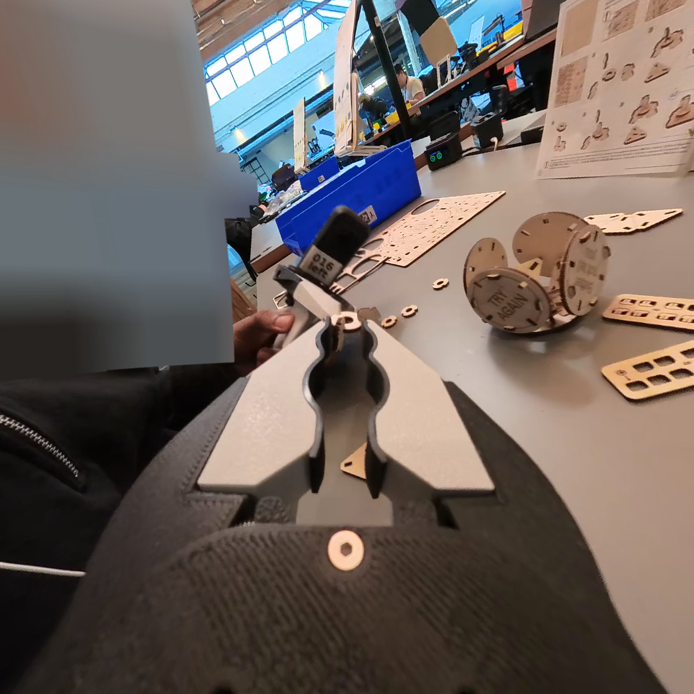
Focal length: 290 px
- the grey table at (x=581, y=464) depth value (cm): 14.0
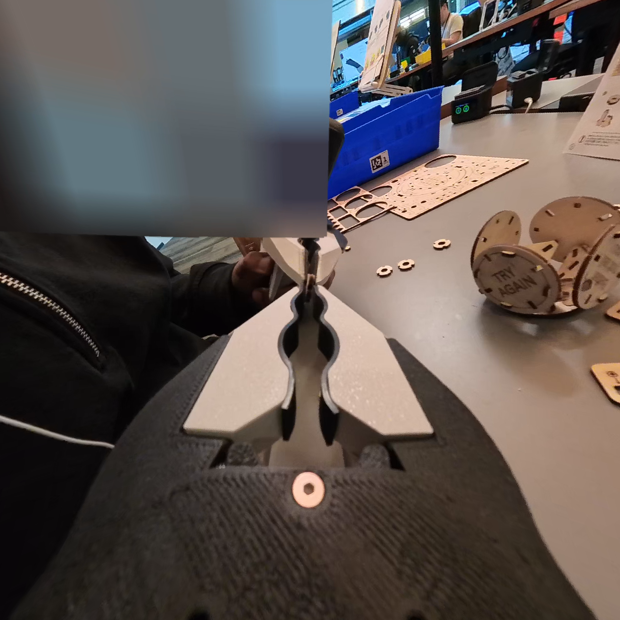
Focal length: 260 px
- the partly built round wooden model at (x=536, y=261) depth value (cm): 15.3
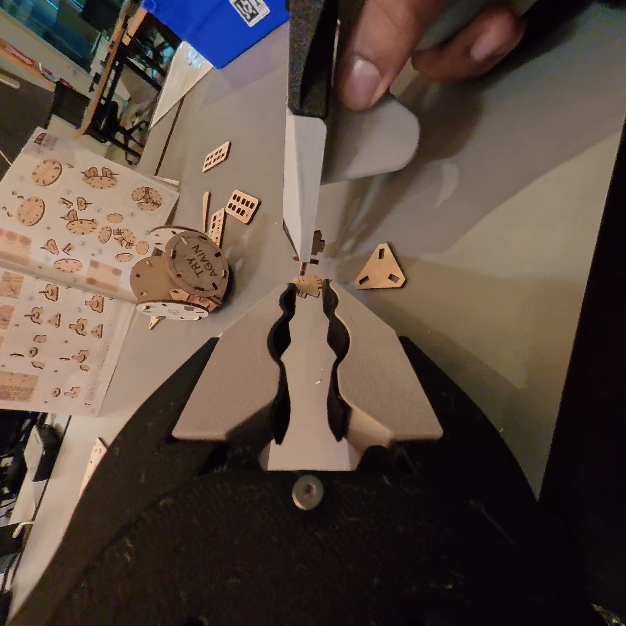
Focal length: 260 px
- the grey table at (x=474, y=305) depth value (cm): 11.6
